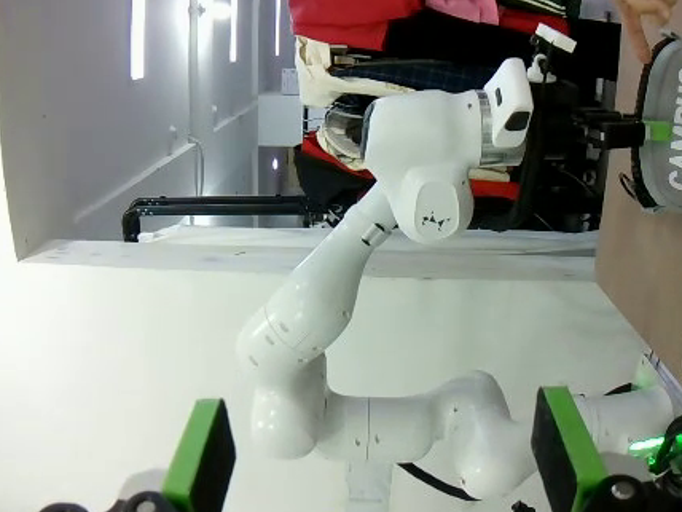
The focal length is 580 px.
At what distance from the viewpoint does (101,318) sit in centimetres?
203.6

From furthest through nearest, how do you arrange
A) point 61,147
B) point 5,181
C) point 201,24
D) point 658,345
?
point 201,24 → point 61,147 → point 5,181 → point 658,345

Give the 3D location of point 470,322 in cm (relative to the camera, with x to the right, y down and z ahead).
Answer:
(44.9, 23.4, 196.7)

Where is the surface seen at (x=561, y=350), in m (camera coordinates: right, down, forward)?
(0.805, 0.350, 1.999)

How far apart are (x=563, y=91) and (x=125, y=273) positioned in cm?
173.6

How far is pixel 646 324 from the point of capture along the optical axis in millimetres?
756

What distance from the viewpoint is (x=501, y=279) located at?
1915 millimetres

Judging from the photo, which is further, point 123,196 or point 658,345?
point 123,196

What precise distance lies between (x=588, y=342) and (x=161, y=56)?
284.9 cm

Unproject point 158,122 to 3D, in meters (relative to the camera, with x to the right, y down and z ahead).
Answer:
(-1.126, -0.812, 3.371)

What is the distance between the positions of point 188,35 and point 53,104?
1.758 meters

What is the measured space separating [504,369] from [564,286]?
0.376 meters

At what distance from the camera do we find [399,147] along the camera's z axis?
1.963 feet

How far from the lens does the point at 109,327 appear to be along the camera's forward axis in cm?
204.6

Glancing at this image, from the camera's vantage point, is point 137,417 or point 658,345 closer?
point 658,345

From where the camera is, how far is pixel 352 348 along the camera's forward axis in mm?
2012

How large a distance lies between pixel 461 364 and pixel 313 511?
0.892 m

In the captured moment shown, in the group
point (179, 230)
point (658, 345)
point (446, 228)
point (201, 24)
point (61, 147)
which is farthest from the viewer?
point (201, 24)

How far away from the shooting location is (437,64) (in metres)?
1.750

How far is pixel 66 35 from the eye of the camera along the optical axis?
2.188 metres

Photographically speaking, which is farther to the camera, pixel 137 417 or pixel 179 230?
pixel 179 230

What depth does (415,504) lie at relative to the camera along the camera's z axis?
2206mm

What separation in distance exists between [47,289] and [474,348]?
5.268 ft
